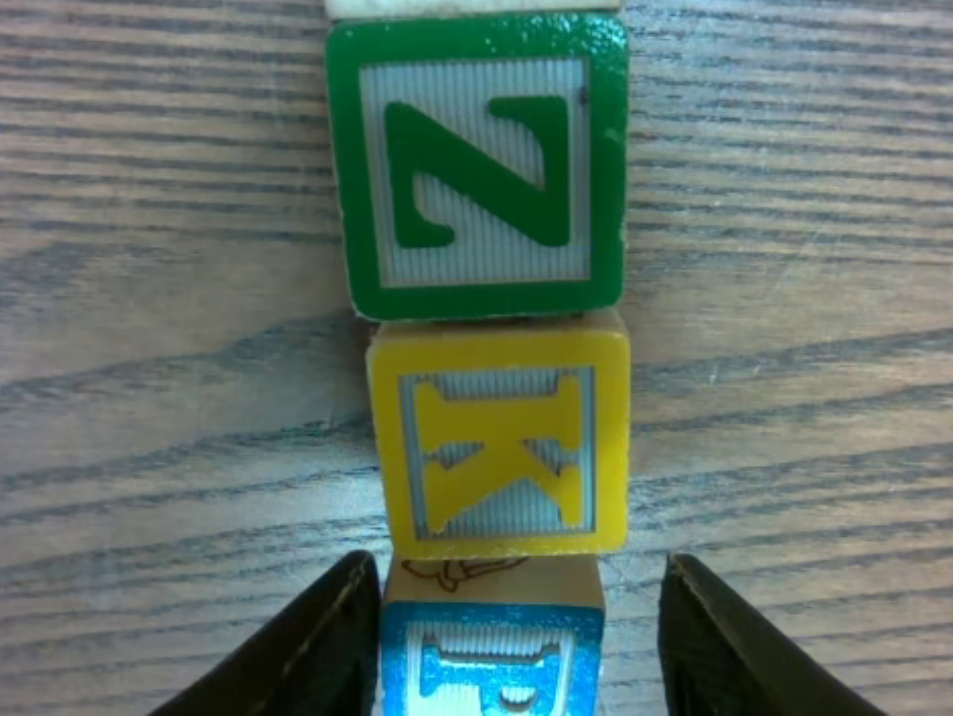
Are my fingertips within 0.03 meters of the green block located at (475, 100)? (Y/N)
N.
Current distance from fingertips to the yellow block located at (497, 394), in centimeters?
3.5 centimeters.
